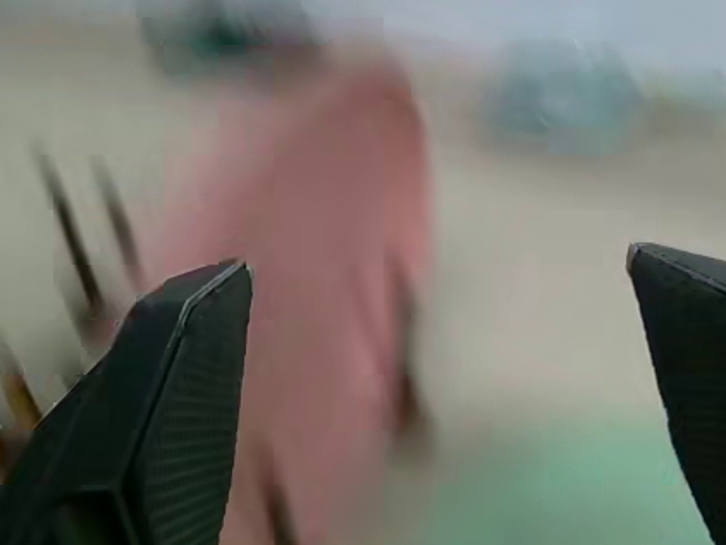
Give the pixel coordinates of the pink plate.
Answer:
[324, 308]

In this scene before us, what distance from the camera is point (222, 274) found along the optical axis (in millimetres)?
92

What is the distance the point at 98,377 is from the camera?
70 mm

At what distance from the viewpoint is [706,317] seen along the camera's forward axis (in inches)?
3.12

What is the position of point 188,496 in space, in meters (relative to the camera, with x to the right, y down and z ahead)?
(-0.019, 0.024, 0.074)

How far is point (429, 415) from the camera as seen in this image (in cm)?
32.1

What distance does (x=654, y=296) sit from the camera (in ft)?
0.31

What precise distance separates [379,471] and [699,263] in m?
0.23

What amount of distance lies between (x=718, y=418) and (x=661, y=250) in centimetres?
2.7

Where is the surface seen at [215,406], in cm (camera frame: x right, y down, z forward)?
(-1.8, 1.6, 8.5)

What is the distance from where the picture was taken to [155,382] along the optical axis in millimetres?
67

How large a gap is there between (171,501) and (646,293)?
0.231 ft

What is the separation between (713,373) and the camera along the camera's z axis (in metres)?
0.08

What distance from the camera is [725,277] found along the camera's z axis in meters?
0.08
